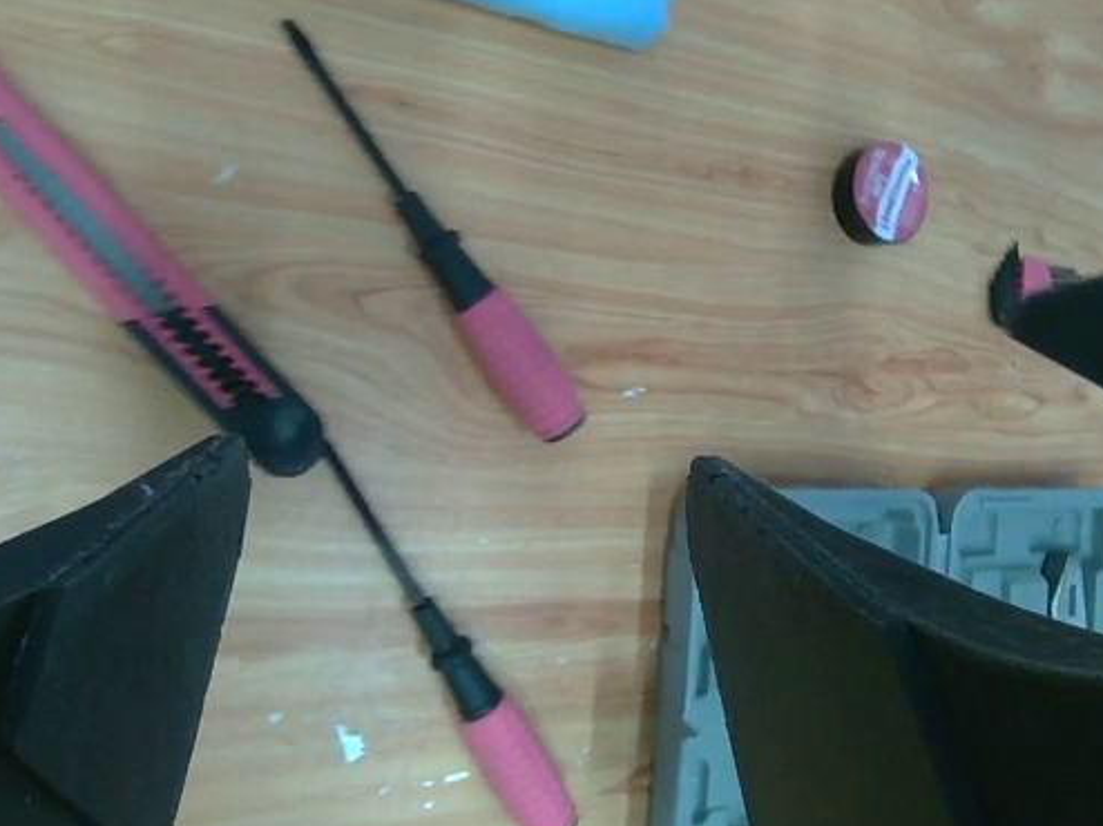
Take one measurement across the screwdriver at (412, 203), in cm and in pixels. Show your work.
Actual size ~ 16.2 cm
Edges: (290, 20), (566, 434)
Size in pixels = sqrt((566 - 290)**2 + (434 - 20)**2) = 498 px
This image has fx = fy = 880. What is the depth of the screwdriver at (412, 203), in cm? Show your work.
Depth = focal length * actual size / size in pixels = 880 * 16.2 / 498 = 28.6 cm
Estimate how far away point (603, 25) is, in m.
0.301
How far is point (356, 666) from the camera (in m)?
0.291
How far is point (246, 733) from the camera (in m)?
0.278
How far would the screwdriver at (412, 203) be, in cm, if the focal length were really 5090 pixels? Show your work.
Depth = focal length * actual size / size in pixels = 5090 * 16.2 / 498 = 165.6 cm
